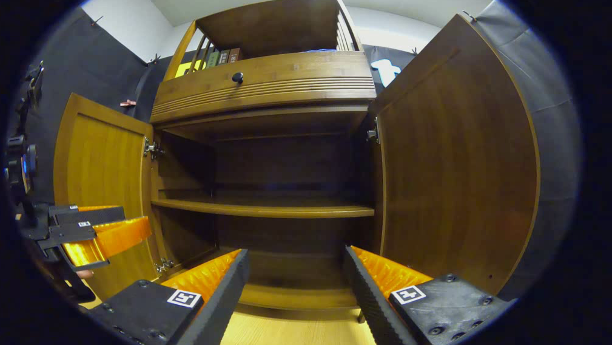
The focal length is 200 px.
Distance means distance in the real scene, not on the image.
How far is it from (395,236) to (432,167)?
148 mm

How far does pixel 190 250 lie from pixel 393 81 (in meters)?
0.75

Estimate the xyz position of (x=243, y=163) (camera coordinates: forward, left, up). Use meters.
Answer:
(0.682, 0.228, 0.035)

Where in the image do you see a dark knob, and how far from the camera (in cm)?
(237, 78), 34.5 cm

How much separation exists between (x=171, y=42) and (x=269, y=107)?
5.118 feet

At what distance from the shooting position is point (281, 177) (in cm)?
67.4

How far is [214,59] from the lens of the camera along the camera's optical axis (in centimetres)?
61.7

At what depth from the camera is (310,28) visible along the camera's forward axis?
1.926 feet

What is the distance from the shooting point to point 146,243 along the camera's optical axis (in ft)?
1.10

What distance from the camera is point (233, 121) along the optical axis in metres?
0.40

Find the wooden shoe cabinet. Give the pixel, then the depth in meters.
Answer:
(267, 87), 0.356 meters

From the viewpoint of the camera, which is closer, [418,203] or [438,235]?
[438,235]

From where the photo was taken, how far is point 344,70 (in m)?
0.34

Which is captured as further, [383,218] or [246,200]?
[246,200]

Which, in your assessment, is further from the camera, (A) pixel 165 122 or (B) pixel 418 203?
(A) pixel 165 122

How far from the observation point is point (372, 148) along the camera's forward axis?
0.37m

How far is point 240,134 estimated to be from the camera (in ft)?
1.87

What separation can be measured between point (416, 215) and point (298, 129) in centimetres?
39.6

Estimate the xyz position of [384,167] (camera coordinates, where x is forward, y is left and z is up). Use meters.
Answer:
(0.315, -0.136, 0.009)
